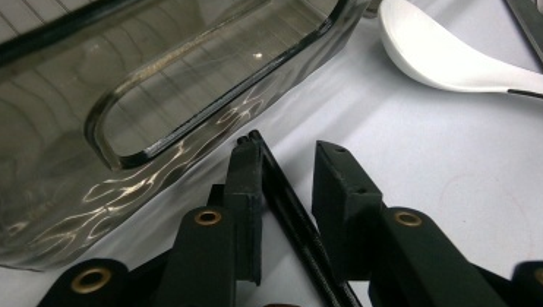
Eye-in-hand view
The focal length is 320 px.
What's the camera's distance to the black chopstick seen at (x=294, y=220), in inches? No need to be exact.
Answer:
4 in from the camera.
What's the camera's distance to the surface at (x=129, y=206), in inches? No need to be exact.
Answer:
4 in from the camera.
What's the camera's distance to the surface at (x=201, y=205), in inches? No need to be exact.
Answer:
4 in from the camera.
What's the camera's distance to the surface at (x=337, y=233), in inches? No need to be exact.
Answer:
3 in from the camera.
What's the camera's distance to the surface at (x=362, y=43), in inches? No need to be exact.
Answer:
6 in from the camera.
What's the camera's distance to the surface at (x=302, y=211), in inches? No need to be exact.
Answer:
4 in from the camera.
